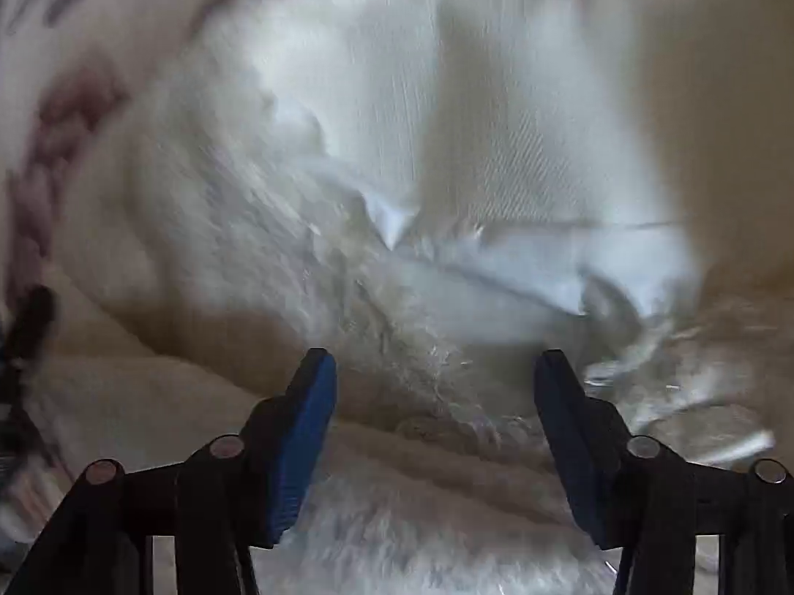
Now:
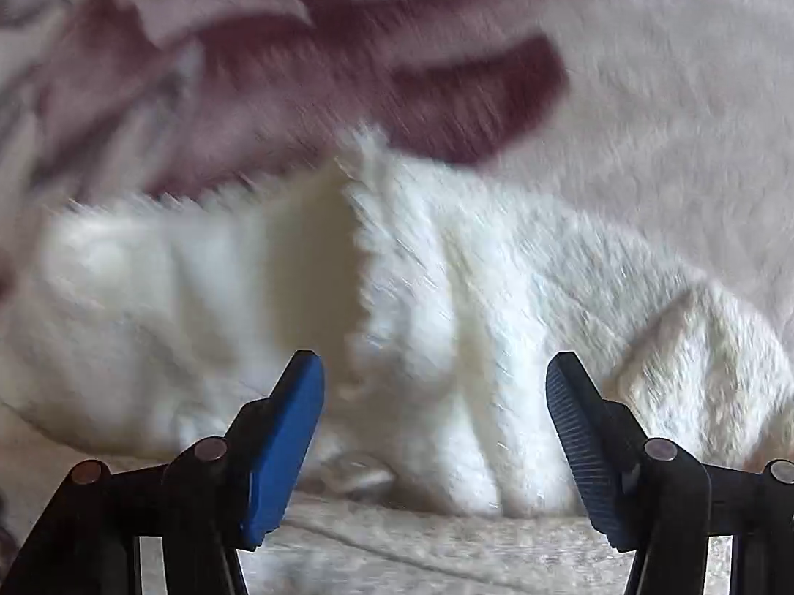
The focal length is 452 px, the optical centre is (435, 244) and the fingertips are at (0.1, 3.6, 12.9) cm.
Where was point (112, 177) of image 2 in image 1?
out of view
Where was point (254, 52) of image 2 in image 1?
out of view
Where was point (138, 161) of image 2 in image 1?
out of view
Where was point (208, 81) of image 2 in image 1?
out of view
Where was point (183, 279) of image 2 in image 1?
[471, 71]
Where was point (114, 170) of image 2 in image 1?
out of view
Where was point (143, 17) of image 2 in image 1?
out of view
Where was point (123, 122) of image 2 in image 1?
out of view
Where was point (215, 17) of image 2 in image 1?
out of view
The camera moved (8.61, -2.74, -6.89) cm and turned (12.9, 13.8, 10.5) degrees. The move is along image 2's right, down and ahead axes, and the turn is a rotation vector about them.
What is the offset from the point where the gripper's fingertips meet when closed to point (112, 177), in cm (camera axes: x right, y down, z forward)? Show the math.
In image 1: out of view, so can't triangulate
Estimated depth ≈ 19.8 cm
Right of the camera ≈ -17.6 cm
Down from the camera ≈ -3.6 cm
From the fingertips = (right, down, depth) - fingertips = (-17.6, -3.6, 19.8) - (0.1, 3.6, 12.9) = (-17.7, -7.2, 6.9) cm
Is that point where the fingertips would close? no
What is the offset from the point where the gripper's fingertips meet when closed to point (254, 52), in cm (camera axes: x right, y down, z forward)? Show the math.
In image 1: out of view, so can't triangulate
Estimated depth ≈ 20.6 cm
Right of the camera ≈ -9.4 cm
Down from the camera ≈ -10.0 cm
From the fingertips = (right, down, depth) - fingertips = (-9.4, -10.0, 20.6) - (0.1, 3.6, 12.9) = (-9.5, -13.6, 7.7) cm
Is that point where the fingertips would close? no
